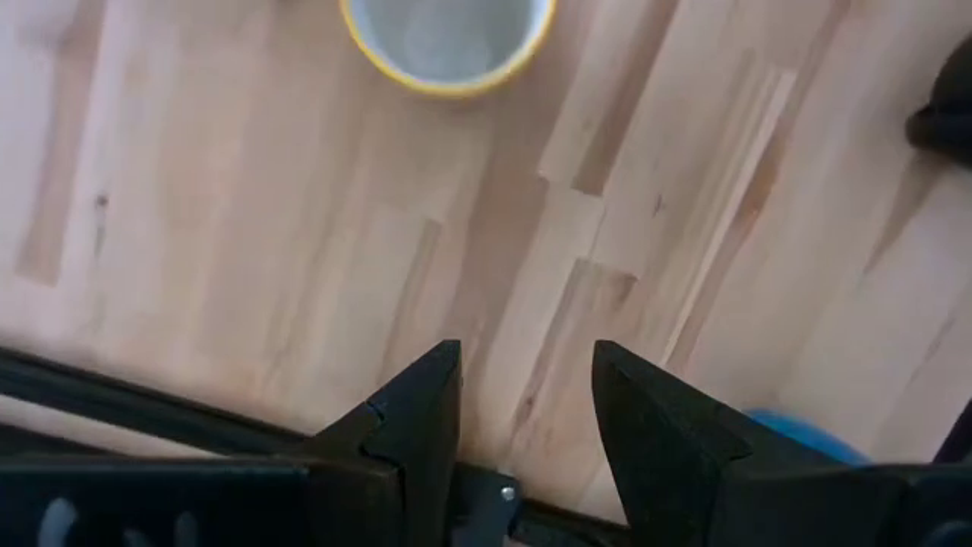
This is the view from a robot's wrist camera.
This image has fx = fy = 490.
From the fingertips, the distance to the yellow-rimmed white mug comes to 0.242 metres.
